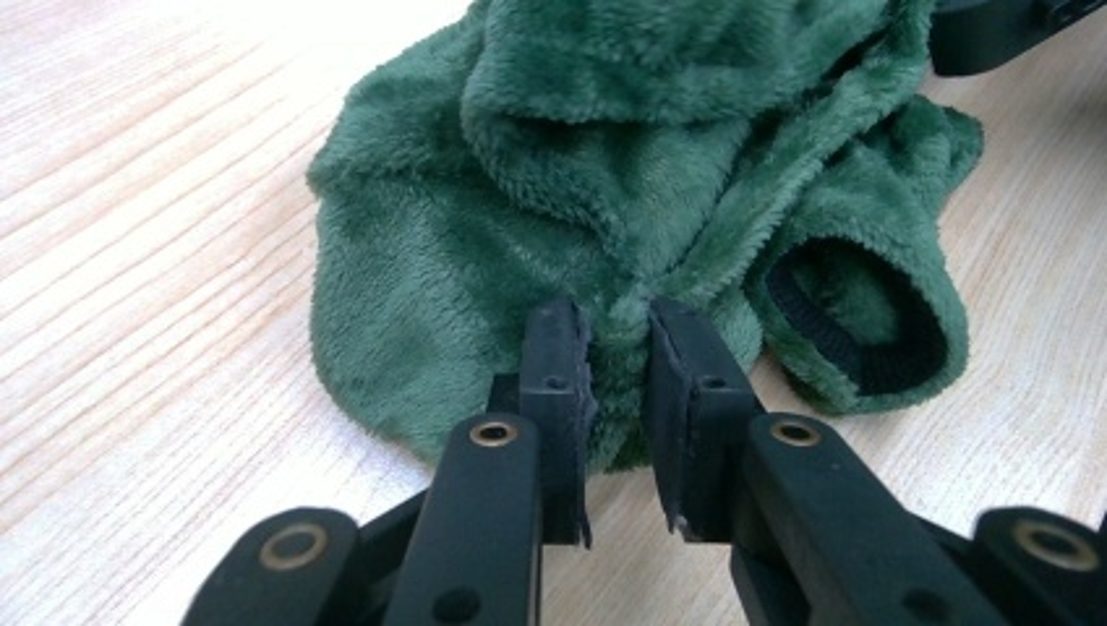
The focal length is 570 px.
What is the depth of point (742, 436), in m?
0.072
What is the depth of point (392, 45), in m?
0.180
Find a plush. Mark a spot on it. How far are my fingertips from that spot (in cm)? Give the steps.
Where the fingertips would meet: at (602, 350), depth ≈ 11.4 cm
Plush: at (612, 152), depth ≈ 11.9 cm
Ahead = object depth − fingertip depth = 11.9 − 11.4 = 0.5 cm
Right of the fingertips ≈ 0.3 cm
Down from the fingertips ≈ -4.1 cm
Total distance = √(ahead² + right² + down²) = √(0.5² + 0.3² + (-4.1)²) = 4.1 cm
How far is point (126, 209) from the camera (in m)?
0.150
